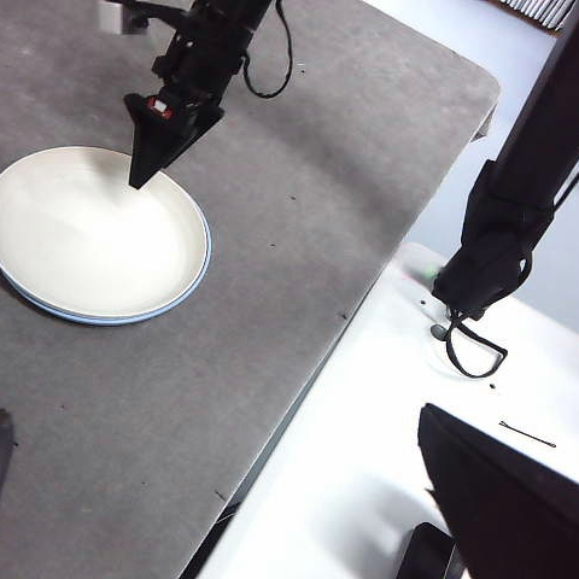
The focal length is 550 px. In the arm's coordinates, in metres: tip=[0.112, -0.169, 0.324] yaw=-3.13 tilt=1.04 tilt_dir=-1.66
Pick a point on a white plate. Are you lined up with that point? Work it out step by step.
White plate: at (97, 250)
Where the gripper would land if lowered vertically: below the picture
Gap right in the picture ≈ -0.068 m
Gap up in the picture ≈ 0.306 m
Picture right, in the arm's axes = (cos(yaw), sin(yaw)) = (cos(-3.13), sin(-3.13)) = (-1.000, -0.012)
Picture up, in the arm's axes = (-sin(yaw), cos(yaw)) = (0.012, -1.000)
Move = gap right * picture right + gap up * picture up = -0.068 * (-1.000, -0.012) + 0.306 * (0.012, -1.000) = (0.072, -0.305) m
New position = tip + move = (0.112, -0.169) + (0.072, -0.305) = (0.184, -0.474) m
Length of the move = sqrt(0.072^2 + (-0.305)^2) = 0.313 m
Lined up (within 0.02 m)? 0.313 >= 0.02, so no
